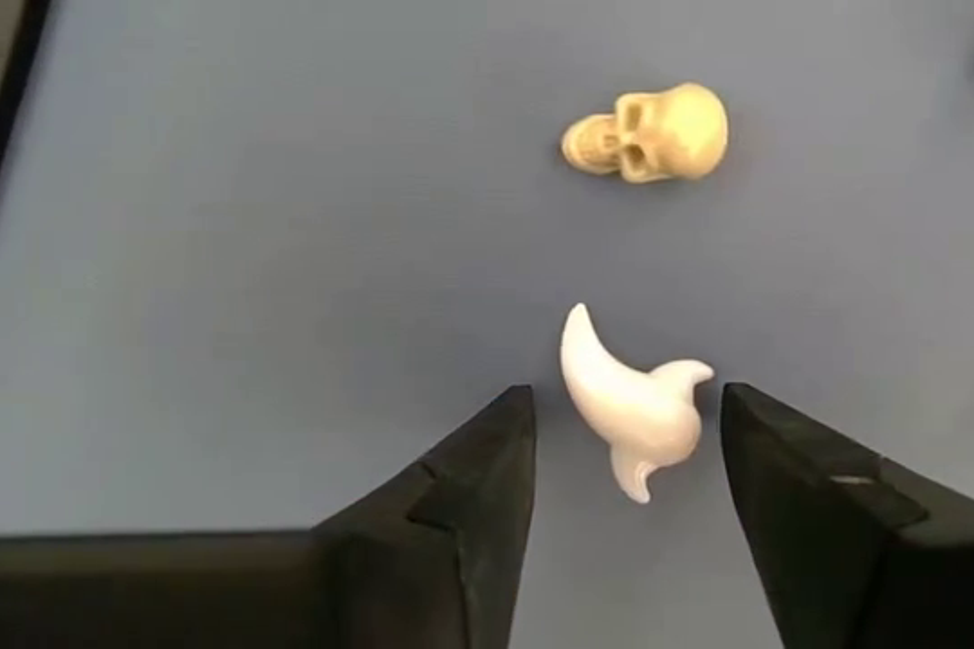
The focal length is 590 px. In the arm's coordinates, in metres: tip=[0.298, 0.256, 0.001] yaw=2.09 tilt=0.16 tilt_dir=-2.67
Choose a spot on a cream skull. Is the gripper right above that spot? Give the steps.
Cream skull: at (659, 141)
Where the gripper would land: (625, 422)
Gap right in the image ≈ 0.003 m
Gap up in the image ≈ 0.049 m
Image right, in the arm's axes = (cos(yaw), sin(yaw)) = (cos(2.09), sin(2.09)) = (-0.496, 0.868)
Image up, in the arm's axes = (-sin(yaw), cos(yaw)) = (-0.868, -0.496)
Move = gap right × image right + gap up × image up = 0.003 × (-0.496, 0.868) + 0.049 × (-0.868, -0.496) = (-0.044, -0.022) m
Target = tip + move = (0.298, 0.256) + (-0.044, -0.022) = (0.254, 0.234) m
Length of the move = √((-0.044)² + (-0.022)²) = 0.049 m
Lined up (within 0.02 m)? 0.049 ≥ 0.02, so no
